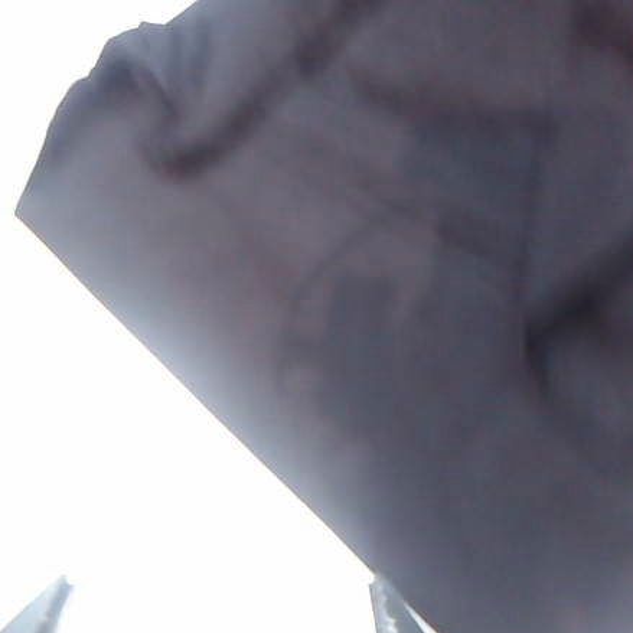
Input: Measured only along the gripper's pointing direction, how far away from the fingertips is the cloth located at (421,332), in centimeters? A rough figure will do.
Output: 19 centimeters from the fingertips.
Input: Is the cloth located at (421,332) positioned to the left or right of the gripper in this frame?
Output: Confirmed: right.
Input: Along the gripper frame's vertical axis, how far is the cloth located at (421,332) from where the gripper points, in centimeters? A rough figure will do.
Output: The gripper should go 7 centimeters down.
